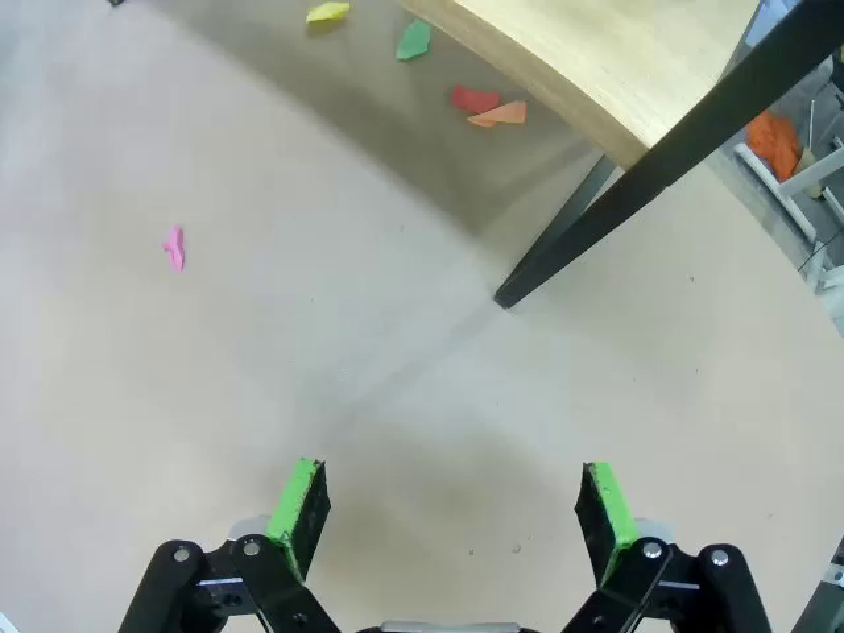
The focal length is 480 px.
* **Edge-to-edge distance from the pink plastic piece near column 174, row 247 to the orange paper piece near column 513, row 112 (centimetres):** 18.9
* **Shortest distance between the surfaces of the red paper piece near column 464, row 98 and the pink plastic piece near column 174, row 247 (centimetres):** 18.6
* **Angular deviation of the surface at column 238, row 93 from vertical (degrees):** 90
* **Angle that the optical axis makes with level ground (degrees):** 78
